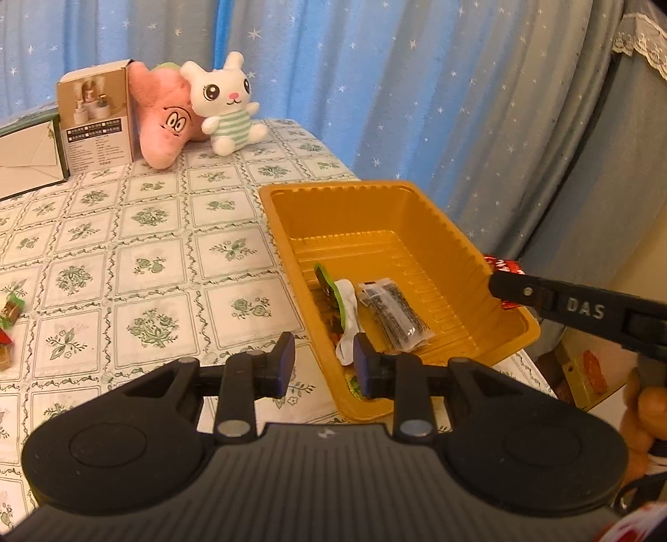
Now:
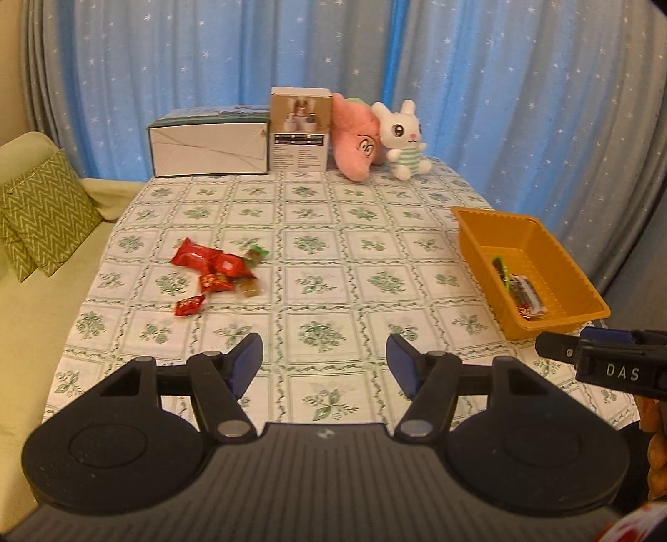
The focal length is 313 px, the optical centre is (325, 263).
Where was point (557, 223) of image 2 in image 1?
[457, 180]
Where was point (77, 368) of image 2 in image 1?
out of view
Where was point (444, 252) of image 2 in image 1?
[257, 258]
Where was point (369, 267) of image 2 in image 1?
[134, 304]
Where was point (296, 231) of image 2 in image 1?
[64, 260]
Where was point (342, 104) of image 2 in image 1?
[141, 74]
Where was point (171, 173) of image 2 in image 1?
out of view
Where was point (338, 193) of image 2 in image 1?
[132, 190]
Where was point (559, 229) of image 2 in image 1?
[459, 186]
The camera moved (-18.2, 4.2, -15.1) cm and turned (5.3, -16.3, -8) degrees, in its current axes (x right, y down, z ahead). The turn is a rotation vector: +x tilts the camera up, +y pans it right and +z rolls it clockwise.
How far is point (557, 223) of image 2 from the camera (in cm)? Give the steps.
In image 1: (457, 180)
Lens distortion: too large to triangulate
Estimated depth: about 102.5 cm
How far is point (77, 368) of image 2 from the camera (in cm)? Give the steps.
In image 1: out of view, so can't triangulate
Estimated depth: about 27.1 cm
